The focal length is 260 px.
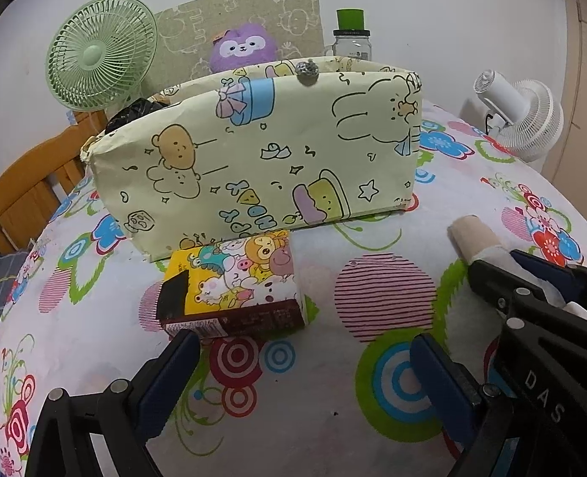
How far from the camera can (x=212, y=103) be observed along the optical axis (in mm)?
105

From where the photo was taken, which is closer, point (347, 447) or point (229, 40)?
point (347, 447)

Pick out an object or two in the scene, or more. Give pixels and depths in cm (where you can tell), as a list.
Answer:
- green fan (100,53)
- purple plush (242,49): 40.2 cm
- pale yellow cartoon-printed fabric bin (259,153): 12.8 cm
- wooden chair (26,199)
- cartoon-printed tissue pack (237,286): 11.9 cm

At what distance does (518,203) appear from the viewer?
172 millimetres

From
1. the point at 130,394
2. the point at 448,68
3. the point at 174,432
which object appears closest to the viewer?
the point at 130,394

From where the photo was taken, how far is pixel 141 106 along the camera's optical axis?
11.3 cm

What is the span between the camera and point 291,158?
0.436ft

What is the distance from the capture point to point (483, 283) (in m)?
0.109

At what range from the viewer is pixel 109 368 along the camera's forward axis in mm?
115

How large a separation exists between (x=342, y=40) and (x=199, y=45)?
316mm

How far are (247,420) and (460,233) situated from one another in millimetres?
159

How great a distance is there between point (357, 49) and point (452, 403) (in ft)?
1.781

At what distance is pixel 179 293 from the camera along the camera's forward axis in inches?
4.72

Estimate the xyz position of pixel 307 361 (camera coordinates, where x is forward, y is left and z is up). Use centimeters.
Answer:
(11.1, -0.6, -5.7)

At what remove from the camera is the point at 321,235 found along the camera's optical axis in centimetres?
16.9

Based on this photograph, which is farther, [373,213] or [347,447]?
[373,213]

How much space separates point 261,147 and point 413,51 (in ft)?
2.236

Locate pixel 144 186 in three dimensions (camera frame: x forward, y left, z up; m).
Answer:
(0.128, 0.084, 0.031)
